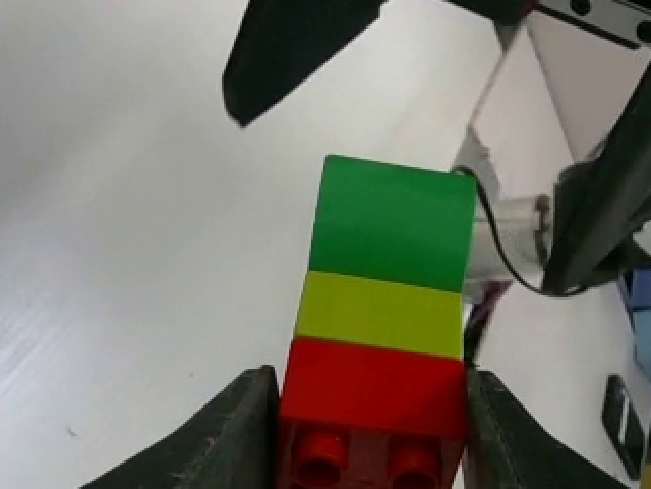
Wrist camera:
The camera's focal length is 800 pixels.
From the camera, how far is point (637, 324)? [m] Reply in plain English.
By my estimate, point (637, 324) is 1.065 meters from the camera.

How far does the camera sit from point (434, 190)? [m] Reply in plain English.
The range from the camera to point (434, 190) is 0.165 meters.

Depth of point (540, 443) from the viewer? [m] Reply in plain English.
From where the picture was taken, point (540, 443) is about 0.102 meters away.

